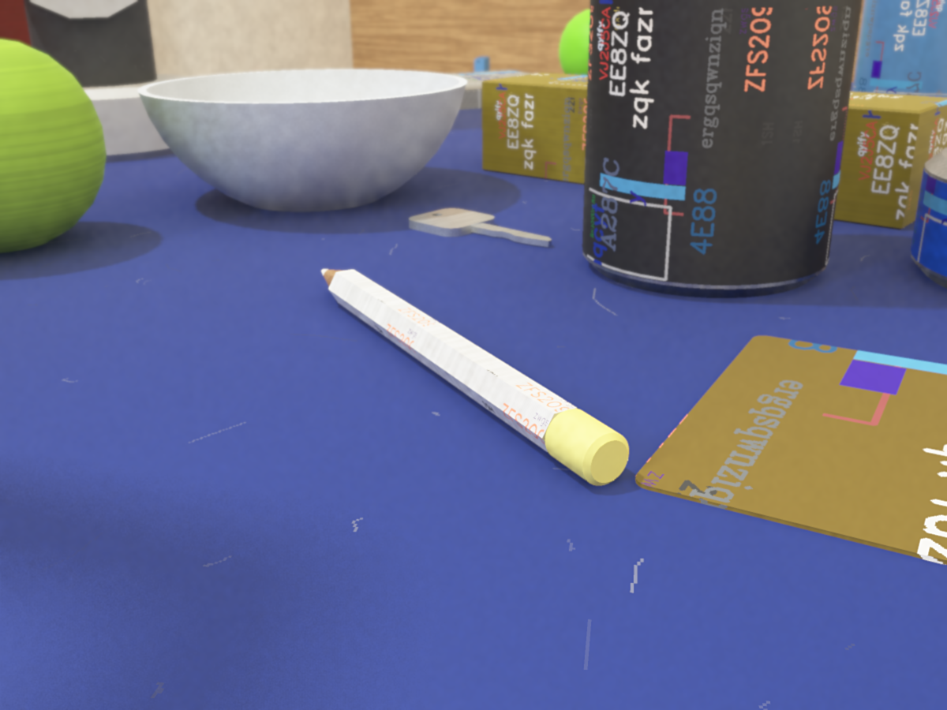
- the bowl at x=307, y=135 z distance from camera: 33.2 cm
- extra camera distance the key at x=469, y=225 compared to the pencil at x=488, y=380: 14.4 cm
- the key at x=469, y=225 → the spot at pixel x=810, y=122 length: 12.6 cm
- viewer distance to the spot at pixel x=649, y=388: 21.0 cm
- the bowl at x=307, y=135 distance from the pencil at x=488, y=380: 17.1 cm
- farther item, the spot at pixel x=32, y=213 vs the spot at pixel x=443, y=311: the spot at pixel x=32, y=213
